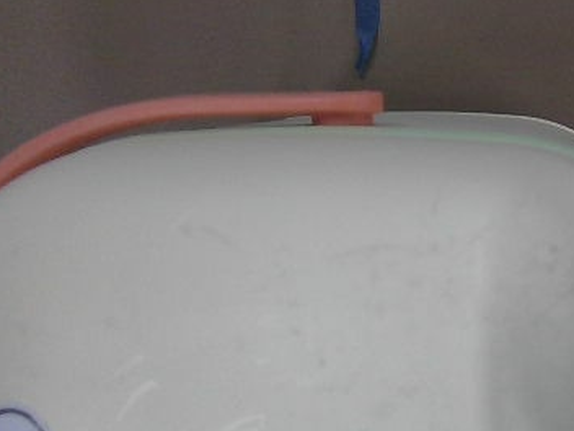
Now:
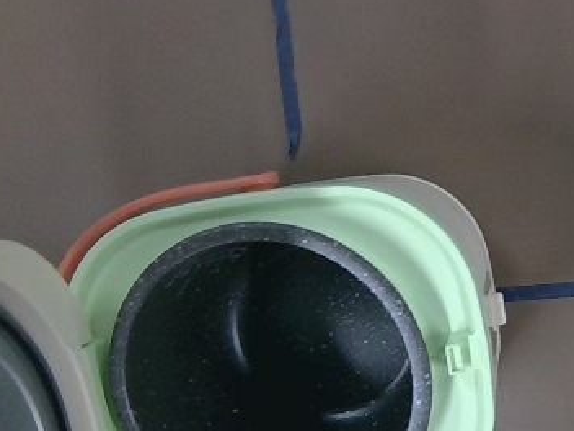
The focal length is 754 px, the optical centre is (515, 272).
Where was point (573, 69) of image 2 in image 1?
out of view
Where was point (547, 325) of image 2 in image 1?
out of view
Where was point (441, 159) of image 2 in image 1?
out of view
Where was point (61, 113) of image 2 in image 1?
out of view
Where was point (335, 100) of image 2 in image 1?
out of view
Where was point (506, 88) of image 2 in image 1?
out of view
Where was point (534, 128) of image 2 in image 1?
out of view
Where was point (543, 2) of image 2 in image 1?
out of view
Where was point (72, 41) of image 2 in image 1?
out of view
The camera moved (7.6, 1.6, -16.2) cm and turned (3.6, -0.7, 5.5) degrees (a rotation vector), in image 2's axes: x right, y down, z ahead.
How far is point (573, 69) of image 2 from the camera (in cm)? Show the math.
Same point in image 1: out of view, so can't triangulate
Estimated depth ≈ 46.3 cm
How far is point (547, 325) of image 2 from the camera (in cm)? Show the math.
Same point in image 1: out of view, so can't triangulate
Estimated depth ≈ 49.5 cm
